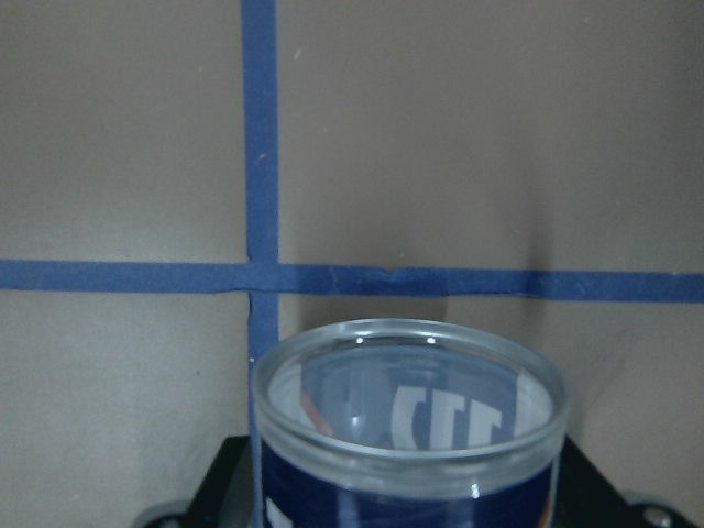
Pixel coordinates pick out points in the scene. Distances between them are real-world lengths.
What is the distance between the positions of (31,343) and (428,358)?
0.132m

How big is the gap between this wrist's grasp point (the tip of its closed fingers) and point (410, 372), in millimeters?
25

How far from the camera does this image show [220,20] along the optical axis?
15.0cm

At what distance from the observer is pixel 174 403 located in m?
0.174

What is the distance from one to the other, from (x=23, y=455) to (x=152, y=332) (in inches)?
2.65

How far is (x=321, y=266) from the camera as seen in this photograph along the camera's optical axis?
6.46 inches

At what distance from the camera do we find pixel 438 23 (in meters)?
0.150

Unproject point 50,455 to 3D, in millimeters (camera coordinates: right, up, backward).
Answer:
(-107, -67, -179)

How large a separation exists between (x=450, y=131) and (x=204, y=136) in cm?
7.5

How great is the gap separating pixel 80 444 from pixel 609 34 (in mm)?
217

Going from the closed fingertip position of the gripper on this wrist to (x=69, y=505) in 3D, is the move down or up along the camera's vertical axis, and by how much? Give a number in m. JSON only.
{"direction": "down", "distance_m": 0.028}

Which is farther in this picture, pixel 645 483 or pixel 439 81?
pixel 645 483

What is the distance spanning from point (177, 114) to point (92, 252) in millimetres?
52

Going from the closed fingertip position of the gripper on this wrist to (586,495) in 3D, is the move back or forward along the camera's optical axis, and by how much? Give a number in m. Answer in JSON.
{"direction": "back", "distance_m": 0.045}

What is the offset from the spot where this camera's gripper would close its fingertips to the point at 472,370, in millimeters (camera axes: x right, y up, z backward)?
(26, 24, -4)

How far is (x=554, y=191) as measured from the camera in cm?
15.9

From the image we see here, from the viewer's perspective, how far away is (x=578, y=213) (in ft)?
0.525

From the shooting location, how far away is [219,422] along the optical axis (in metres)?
0.175

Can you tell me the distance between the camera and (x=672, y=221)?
160mm

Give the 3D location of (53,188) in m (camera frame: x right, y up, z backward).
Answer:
(-0.095, 0.024, -0.161)

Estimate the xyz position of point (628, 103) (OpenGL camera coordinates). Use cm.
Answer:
(8.3, 4.9, -15.4)

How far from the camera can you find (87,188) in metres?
0.160

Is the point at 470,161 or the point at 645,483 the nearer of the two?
the point at 470,161

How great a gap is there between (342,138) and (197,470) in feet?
0.408
